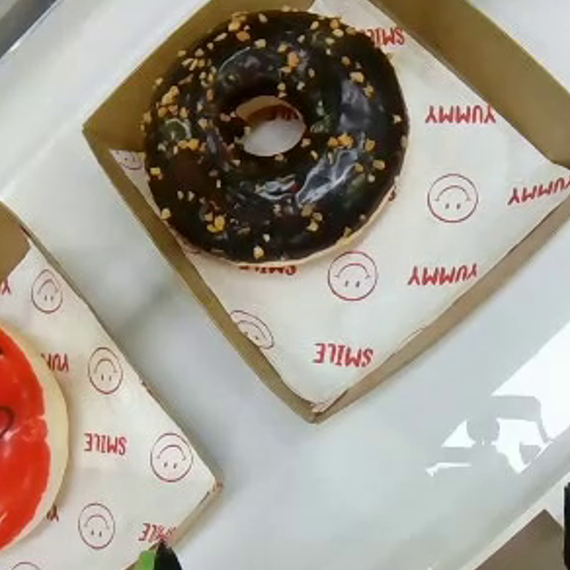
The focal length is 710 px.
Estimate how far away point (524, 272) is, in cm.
23.2
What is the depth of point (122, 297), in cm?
26.2
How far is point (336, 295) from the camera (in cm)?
24.2
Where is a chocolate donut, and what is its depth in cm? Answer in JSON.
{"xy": [250, 209], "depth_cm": 22.7}
